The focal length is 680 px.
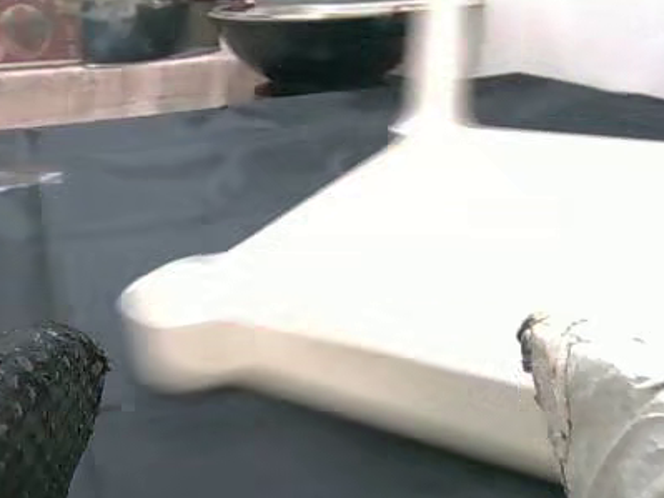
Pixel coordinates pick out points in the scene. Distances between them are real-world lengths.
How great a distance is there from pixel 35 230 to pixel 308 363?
0.263 meters

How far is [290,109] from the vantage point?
757 millimetres

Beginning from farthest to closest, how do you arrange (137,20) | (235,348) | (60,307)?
(137,20)
(60,307)
(235,348)

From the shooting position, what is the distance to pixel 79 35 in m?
1.143

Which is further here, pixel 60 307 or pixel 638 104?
pixel 638 104

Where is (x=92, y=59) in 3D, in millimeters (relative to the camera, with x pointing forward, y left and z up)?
(1156, 417, 331)

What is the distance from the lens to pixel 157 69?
1188 millimetres

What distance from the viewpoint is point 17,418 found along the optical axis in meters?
0.073

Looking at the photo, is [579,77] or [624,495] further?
[579,77]

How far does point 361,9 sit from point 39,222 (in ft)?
2.048

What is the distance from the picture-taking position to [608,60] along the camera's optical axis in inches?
33.49

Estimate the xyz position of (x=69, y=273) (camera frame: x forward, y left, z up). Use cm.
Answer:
(37.3, 15.0, -1.4)

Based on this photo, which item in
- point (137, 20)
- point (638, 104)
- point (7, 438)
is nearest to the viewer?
point (7, 438)

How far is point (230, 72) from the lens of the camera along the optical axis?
1236 millimetres

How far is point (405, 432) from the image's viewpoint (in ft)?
0.817

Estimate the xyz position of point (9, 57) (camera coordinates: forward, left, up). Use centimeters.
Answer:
(111.6, 54.9, 32.8)

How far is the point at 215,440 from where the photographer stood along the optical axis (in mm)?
246

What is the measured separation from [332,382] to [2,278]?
222mm

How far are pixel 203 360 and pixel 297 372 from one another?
41 millimetres

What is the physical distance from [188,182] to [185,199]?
1.58 inches

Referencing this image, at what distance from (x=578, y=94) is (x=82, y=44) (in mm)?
806

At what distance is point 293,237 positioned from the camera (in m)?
0.395

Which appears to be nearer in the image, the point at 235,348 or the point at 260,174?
the point at 235,348
